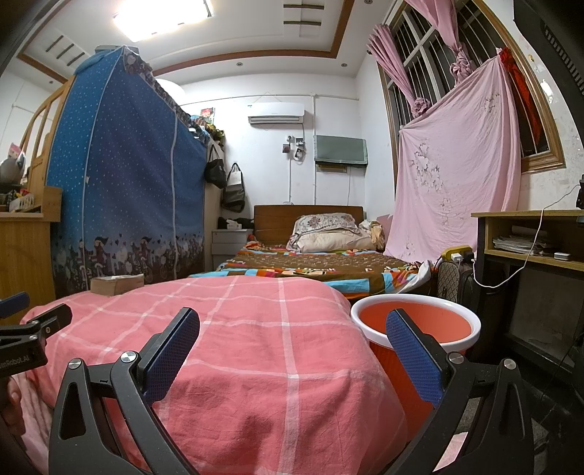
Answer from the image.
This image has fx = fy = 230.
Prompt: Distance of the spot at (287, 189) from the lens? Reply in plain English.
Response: About 292.8 cm.

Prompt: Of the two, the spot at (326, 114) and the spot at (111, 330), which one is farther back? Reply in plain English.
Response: That's the spot at (326, 114).

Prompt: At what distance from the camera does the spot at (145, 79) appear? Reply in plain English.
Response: 86.0 cm.

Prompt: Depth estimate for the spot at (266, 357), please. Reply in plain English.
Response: About 20.9 cm from the camera.

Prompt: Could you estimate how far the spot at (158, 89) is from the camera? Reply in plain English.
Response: Close to 103.2 cm.

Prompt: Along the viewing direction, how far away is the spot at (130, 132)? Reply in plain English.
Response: The spot at (130, 132) sits about 86.4 cm away.

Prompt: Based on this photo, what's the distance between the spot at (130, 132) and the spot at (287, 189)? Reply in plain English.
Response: Straight line: 222.5 cm.

